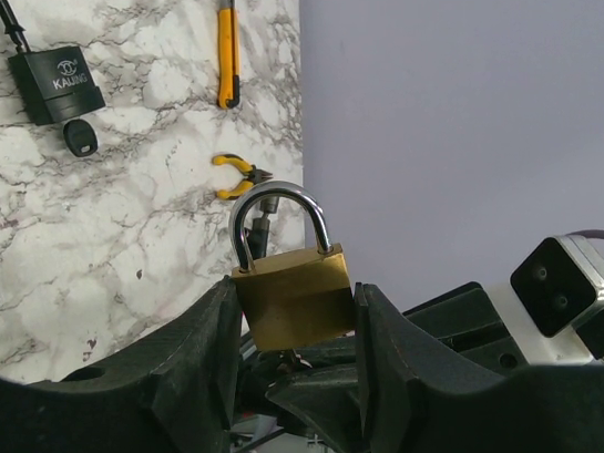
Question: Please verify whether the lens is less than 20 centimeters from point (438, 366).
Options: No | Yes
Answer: Yes

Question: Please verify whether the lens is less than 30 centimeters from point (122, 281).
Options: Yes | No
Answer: No

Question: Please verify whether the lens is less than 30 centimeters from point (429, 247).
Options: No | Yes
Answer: No

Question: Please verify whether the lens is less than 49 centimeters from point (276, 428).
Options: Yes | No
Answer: No

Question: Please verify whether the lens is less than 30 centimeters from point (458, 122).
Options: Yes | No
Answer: No

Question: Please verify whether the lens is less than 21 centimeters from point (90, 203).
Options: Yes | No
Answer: No

